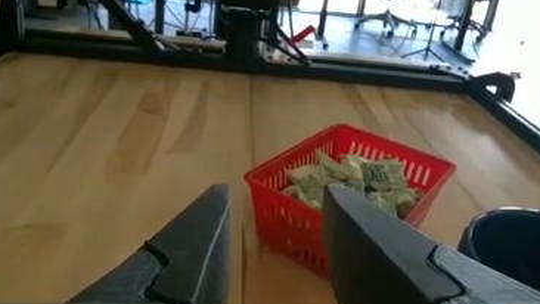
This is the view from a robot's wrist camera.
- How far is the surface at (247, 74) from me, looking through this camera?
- 29.2 inches
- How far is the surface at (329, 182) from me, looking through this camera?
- 14.9 inches
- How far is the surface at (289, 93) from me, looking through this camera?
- 27.0 inches
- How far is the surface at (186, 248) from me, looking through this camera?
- 2.9 inches
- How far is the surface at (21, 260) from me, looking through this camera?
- 12.5 inches
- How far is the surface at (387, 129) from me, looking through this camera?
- 24.1 inches
